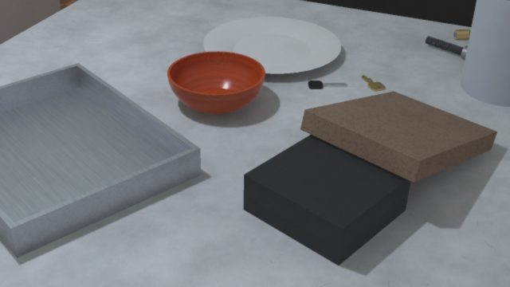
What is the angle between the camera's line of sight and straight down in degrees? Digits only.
58
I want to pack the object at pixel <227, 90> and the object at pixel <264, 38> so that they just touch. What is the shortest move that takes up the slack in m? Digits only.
0.019
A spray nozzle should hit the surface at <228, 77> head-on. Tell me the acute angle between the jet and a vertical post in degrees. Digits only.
47
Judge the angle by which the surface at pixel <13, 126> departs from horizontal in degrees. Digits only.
0
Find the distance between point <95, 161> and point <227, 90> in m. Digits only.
0.205
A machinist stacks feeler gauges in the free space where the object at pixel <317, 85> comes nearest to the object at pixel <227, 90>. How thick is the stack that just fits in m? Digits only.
0.072
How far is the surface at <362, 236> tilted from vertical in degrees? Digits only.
0
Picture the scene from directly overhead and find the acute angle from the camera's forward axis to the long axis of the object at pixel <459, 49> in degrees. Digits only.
47
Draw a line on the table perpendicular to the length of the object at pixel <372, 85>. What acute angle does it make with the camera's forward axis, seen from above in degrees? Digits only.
66
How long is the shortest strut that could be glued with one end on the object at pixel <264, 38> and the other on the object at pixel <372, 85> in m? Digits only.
0.043
